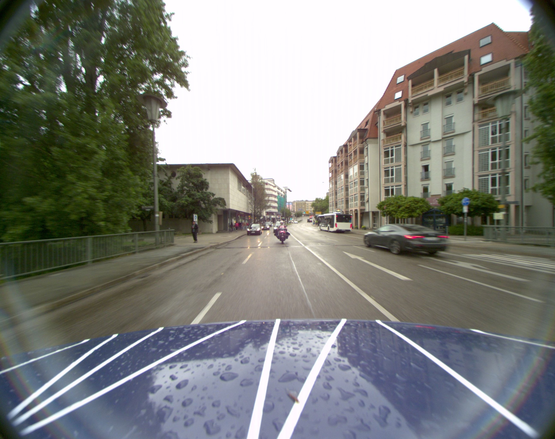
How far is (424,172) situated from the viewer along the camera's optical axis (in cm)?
2648

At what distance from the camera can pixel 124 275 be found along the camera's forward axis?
6111mm

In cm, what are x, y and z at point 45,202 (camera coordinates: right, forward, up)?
(-1066, 893, 86)

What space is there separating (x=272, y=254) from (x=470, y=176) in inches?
1072

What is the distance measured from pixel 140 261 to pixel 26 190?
23.2ft

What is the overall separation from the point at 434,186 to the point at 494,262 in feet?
73.0

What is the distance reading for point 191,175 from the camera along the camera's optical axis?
2456 centimetres

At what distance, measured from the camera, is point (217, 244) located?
570 inches

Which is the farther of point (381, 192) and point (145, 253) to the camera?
point (381, 192)

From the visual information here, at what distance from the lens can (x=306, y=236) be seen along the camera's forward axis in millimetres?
20584

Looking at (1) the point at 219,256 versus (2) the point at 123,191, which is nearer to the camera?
(1) the point at 219,256

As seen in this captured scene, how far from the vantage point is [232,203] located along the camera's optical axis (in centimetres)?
2867

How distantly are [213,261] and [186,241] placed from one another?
9478 mm

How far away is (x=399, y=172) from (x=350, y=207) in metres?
12.8

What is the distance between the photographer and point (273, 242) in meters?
16.1

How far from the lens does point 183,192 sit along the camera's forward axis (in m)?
24.6

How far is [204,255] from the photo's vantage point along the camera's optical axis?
10.5m

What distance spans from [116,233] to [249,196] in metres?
36.6

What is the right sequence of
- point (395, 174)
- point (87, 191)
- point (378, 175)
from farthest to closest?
point (378, 175)
point (395, 174)
point (87, 191)

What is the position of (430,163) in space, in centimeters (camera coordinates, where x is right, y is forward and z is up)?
(2000, 2572, 766)

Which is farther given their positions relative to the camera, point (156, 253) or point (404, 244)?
point (156, 253)

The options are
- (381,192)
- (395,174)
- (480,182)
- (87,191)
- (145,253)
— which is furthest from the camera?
(381,192)

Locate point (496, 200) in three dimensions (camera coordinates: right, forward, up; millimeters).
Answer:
(23118, 20669, 2286)
